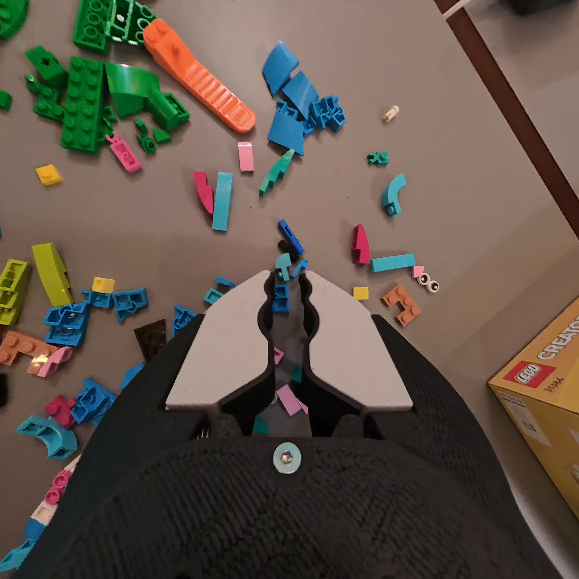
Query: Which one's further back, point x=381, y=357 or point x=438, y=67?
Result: The farther one is point x=438, y=67.
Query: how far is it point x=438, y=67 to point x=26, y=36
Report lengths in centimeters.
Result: It comes to 25.6 centimeters.
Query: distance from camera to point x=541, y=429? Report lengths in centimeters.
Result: About 15.2 centimeters.
